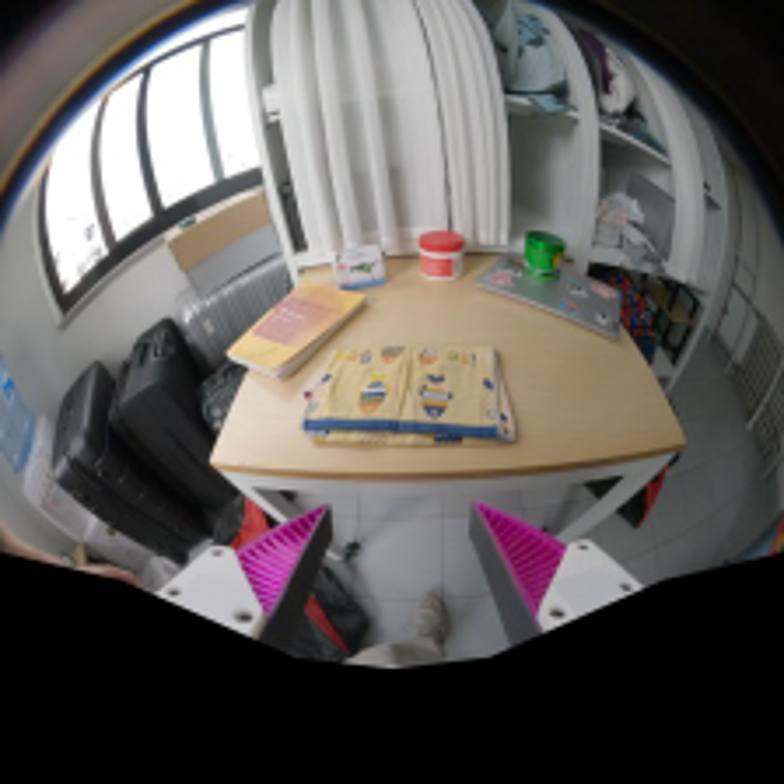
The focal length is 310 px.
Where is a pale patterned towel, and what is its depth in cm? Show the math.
Location: (411, 393)
Edges: (306, 395), (505, 395)
Span in pixels = 505 - 306 = 199 px
True span ~ 27.6 cm
Depth = focal length * true span / span in pixels = 310 * 27.6 / 199 = 43.0 cm
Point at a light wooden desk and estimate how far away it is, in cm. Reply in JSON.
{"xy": [579, 414], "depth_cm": 35.8}
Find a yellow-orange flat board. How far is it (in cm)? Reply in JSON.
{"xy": [295, 327], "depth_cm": 52.2}
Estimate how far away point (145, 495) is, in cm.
66.8
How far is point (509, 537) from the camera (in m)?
0.110
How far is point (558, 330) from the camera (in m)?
0.477
